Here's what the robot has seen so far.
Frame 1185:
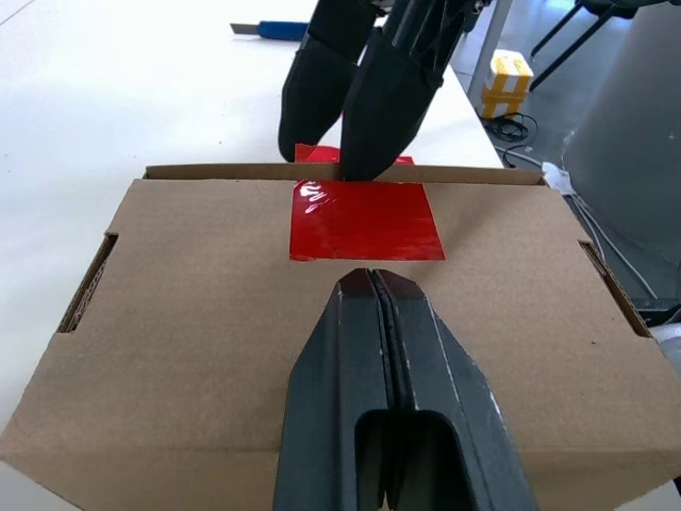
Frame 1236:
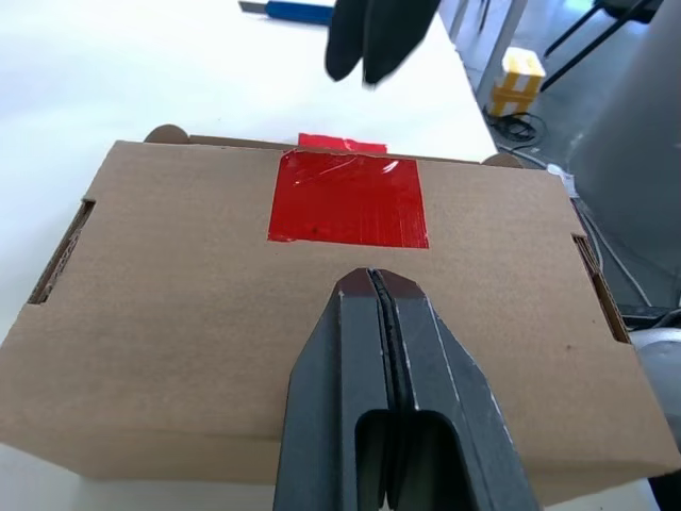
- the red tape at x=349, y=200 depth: 5.0 in
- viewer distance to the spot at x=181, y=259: 4.3 in
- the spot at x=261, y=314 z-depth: 4.0 in
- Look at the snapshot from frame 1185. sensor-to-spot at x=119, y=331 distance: 3.8 in
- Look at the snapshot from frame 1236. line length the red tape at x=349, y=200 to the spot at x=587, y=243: 2.8 in
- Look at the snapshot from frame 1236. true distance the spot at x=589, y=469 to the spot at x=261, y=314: 3.2 in
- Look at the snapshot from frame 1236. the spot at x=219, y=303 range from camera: 4.0 in
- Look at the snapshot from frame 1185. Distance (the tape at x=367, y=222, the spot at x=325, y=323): 2.2 in
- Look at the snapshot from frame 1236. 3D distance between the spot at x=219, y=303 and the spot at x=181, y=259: 0.7 in
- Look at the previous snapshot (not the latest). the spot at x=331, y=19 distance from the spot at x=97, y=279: 5.1 in
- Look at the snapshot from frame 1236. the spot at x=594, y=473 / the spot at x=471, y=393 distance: 2.2 in
